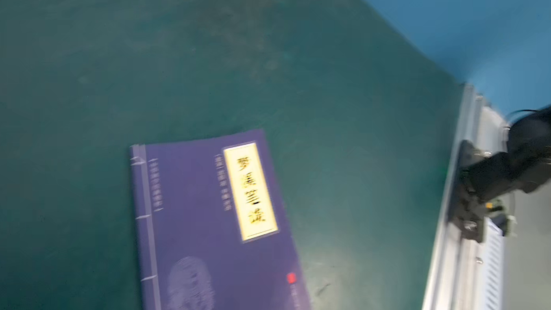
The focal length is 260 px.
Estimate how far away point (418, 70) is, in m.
0.510
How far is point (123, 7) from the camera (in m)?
0.295
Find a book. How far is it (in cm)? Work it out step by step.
Location: (209, 246)
Endpoints: (138, 258), (293, 238)
Size in the image = sqrt((293 - 138)^2 + (258 - 238)^2) = 156 px
Actual size: about 13.6 cm
Distance from the camera = focal length * actual size / size in the image = 260 * 13.6 / 156 = 22.7 cm
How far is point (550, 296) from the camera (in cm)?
40.9
